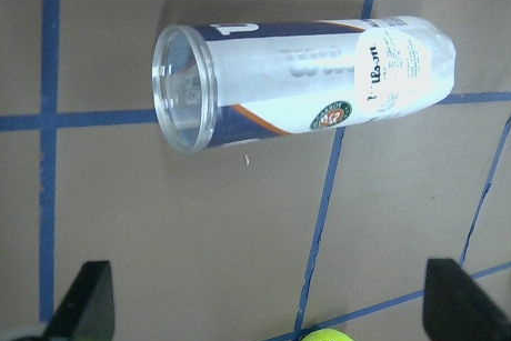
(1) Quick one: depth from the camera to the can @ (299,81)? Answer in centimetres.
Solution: It's about 31.0cm away.
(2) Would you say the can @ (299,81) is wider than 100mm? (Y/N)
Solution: N.
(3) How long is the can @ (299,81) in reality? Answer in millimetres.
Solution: Around 219mm long.
